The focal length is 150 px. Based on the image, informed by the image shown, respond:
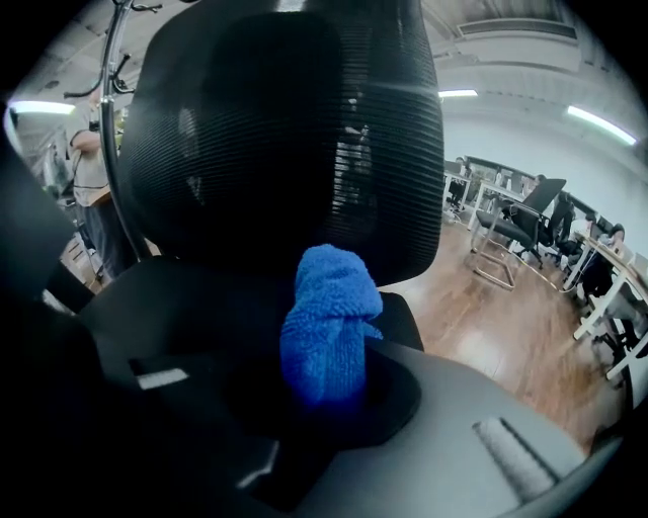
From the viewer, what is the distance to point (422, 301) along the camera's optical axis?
0.80m

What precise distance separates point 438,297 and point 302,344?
1.05 m

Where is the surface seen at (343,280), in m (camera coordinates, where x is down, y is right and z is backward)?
(0.013, 0.010, -0.083)

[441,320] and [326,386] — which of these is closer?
[326,386]

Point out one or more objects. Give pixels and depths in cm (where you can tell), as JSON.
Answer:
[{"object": "backrest", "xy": [282, 133]}, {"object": "blue cloth", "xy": [326, 328], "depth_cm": 6.9}, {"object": "seat", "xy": [191, 303]}]

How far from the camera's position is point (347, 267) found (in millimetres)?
89

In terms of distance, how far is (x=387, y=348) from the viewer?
0.233ft

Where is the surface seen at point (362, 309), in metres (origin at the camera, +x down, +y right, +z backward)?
(0.027, 0.019, -0.075)

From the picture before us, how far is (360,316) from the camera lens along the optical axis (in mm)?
75

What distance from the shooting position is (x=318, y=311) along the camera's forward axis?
0.07m

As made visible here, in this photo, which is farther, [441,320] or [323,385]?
[441,320]

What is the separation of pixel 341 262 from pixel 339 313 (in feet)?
0.10

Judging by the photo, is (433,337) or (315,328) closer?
(315,328)

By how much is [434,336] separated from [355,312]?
0.83 m

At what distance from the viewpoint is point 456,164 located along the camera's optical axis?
1826mm

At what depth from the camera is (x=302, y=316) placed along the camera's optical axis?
0.07 metres

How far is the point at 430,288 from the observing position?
87.8cm

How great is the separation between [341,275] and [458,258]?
1609mm
